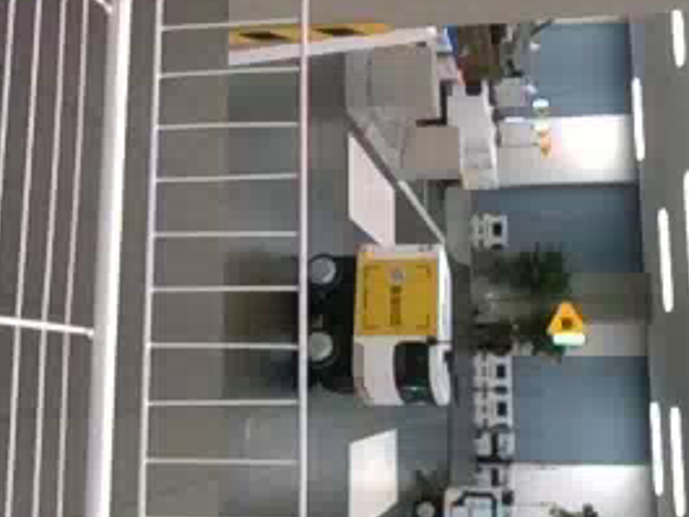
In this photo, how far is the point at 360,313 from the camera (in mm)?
4826

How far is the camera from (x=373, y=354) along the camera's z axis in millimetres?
4777

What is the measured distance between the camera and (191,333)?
3.895ft

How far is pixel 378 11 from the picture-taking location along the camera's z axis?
221.4 cm
